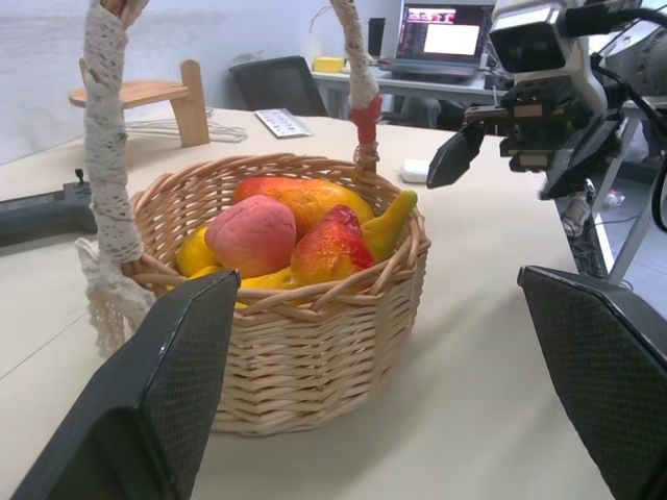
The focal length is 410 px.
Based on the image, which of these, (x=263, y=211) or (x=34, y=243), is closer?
(x=263, y=211)

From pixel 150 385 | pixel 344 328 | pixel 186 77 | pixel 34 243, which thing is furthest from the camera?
pixel 186 77

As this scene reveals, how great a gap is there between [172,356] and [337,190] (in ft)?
0.871

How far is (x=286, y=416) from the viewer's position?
223mm

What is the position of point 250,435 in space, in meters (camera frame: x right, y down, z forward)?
(-0.051, 0.114, 0.253)

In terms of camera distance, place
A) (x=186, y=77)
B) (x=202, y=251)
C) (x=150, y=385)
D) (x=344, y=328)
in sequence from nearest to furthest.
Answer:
(x=150, y=385) → (x=344, y=328) → (x=202, y=251) → (x=186, y=77)

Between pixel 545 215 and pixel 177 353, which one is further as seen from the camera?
pixel 545 215

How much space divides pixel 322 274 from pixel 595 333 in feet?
0.534

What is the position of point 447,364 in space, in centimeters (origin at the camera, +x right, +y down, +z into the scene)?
(8.5, 8.4, 30.6)

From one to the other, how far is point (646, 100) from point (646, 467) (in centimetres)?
34.0

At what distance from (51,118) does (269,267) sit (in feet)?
2.283

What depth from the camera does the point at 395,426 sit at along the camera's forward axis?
10.27 inches

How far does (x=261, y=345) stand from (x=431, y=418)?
0.138m

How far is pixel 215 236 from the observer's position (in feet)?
0.890

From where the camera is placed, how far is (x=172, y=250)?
1.014 ft

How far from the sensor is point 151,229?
0.939ft

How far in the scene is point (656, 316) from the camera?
67 millimetres

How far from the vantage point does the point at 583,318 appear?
77mm

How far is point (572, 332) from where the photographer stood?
8.1 cm

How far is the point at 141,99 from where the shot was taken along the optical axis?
1.977 ft

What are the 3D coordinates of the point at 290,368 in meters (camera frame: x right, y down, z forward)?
(-0.021, 0.058, 0.205)

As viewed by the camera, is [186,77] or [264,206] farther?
[186,77]

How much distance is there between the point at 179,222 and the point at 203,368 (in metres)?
0.259
